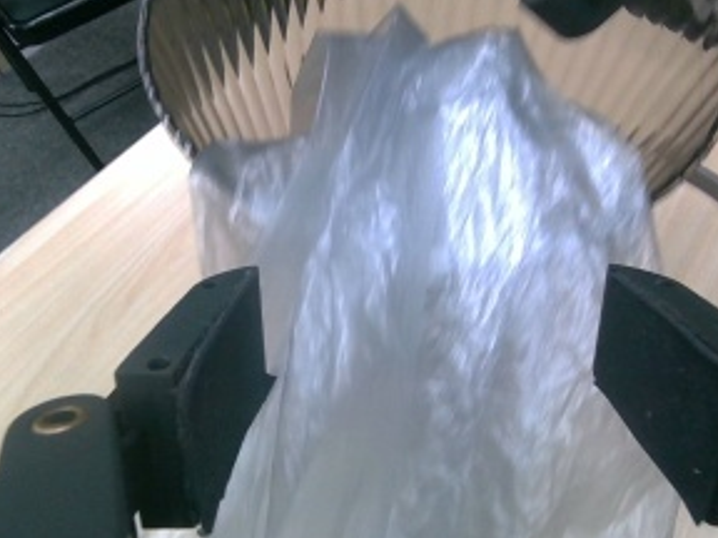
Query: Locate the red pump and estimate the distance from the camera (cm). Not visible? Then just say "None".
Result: None
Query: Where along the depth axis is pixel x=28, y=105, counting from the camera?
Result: 140.6 cm.
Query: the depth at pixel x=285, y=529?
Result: 9.9 cm.
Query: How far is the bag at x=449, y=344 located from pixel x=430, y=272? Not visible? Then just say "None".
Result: 1.8 cm.
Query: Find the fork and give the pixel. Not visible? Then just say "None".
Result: None
